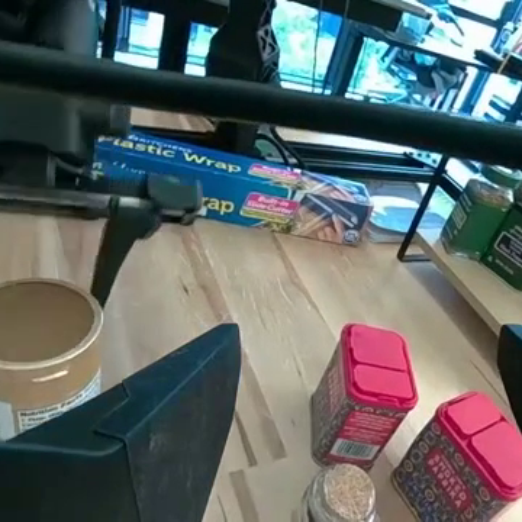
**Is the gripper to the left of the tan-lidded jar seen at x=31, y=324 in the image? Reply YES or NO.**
NO.

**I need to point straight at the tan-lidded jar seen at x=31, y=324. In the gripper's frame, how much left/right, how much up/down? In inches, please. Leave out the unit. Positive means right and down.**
[-6.1, 2.0]

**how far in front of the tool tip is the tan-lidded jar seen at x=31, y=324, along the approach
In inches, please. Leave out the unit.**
4.2

